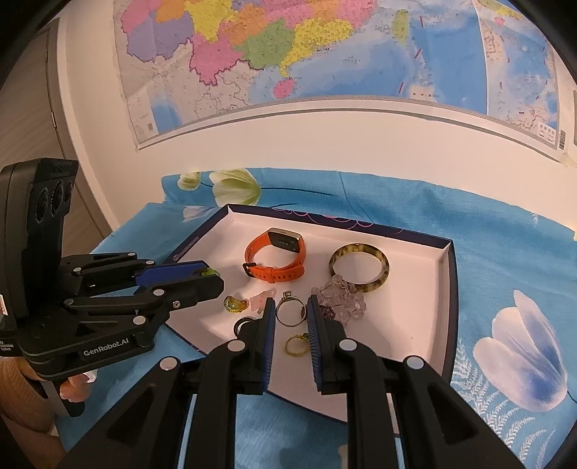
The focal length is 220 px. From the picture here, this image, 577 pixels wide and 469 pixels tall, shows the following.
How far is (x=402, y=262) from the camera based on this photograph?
0.699ft

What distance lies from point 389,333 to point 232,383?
0.144 meters

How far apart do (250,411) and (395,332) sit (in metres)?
0.133

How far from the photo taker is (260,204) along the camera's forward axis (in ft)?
1.271

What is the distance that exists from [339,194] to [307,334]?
0.673 ft

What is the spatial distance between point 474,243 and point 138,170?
86.2 cm

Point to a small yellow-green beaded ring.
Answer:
(296, 345)

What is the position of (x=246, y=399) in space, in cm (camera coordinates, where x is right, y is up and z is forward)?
(-3.3, -11.6, 14.1)

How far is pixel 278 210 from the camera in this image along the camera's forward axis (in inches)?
10.95

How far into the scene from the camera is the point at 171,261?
245 millimetres

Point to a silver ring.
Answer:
(289,324)

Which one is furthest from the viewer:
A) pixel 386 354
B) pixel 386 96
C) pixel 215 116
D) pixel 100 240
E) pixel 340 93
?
pixel 100 240

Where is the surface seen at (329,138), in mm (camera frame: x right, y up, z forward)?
(57, 158, 283)

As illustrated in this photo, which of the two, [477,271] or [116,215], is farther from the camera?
[116,215]

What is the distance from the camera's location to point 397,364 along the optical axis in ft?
0.228

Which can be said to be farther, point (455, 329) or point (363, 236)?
point (363, 236)

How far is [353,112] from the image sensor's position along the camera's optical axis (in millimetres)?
243

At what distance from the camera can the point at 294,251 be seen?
252 millimetres

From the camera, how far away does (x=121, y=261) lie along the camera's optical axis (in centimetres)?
14.5
